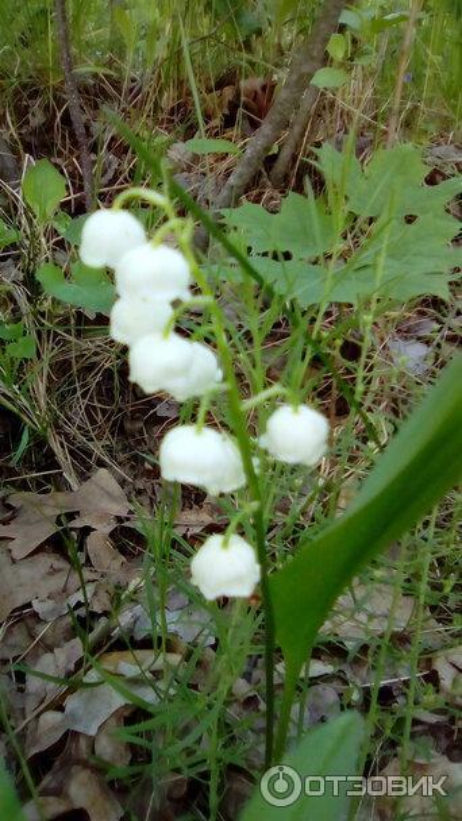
<question>What depth does the camera see the green stem located at (253, 489) at in mm?</question>
<answer>252 millimetres</answer>
<question>What's the distance from my viewpoint to the lily of the valley plant in mm?</question>
<answer>244 millimetres</answer>
